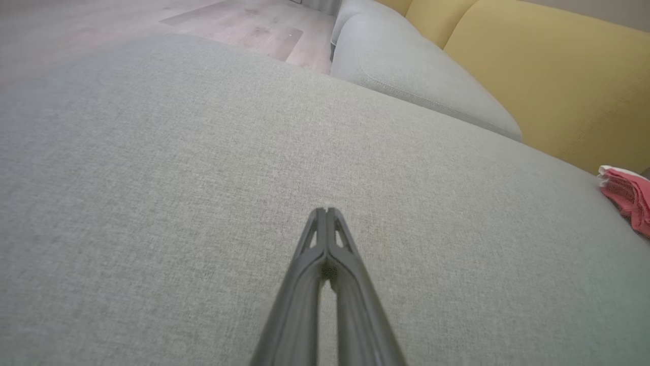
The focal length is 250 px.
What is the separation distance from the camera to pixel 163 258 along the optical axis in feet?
0.469

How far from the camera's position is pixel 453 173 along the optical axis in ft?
0.932

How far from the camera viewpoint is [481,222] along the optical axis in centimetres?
23.9

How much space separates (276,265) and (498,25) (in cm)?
143.0

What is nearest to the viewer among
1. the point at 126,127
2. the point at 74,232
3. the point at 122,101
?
the point at 74,232

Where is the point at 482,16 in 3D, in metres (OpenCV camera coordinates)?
(0.787, -0.890, 1.194)

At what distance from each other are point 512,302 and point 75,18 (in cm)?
188.2

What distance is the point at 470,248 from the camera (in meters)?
0.214

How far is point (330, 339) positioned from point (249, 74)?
0.318m

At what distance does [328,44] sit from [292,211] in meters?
2.285

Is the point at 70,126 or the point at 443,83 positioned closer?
the point at 70,126

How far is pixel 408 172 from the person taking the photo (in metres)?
0.260

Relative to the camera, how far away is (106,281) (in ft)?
0.422

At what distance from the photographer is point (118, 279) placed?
131mm

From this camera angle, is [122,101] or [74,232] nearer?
[74,232]

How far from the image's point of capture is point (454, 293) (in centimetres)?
18.4

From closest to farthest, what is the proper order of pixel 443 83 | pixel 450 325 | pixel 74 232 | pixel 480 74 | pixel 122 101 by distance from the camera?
pixel 74 232, pixel 450 325, pixel 122 101, pixel 443 83, pixel 480 74

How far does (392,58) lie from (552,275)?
695mm

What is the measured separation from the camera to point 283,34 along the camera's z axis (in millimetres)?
1889

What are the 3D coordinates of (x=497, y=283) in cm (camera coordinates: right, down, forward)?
(14.2, 7.5, 20.0)

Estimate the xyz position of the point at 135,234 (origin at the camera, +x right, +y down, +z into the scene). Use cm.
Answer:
(-11.5, 2.5, 14.7)

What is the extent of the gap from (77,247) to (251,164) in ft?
0.392
